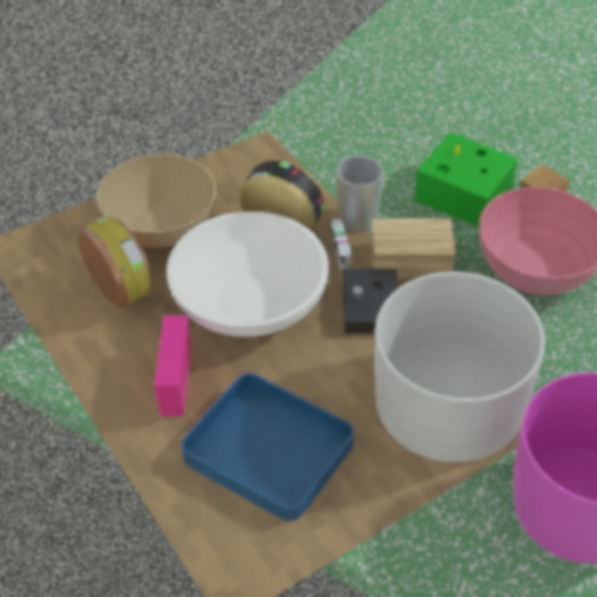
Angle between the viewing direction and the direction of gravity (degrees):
42°
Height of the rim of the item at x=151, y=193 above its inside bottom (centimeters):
5 centimetres
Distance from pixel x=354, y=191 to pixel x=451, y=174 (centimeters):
12 centimetres
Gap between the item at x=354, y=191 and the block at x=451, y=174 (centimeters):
5 centimetres
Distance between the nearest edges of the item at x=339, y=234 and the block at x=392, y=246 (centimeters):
2 centimetres
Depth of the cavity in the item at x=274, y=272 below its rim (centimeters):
4 centimetres
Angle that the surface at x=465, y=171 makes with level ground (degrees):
0°
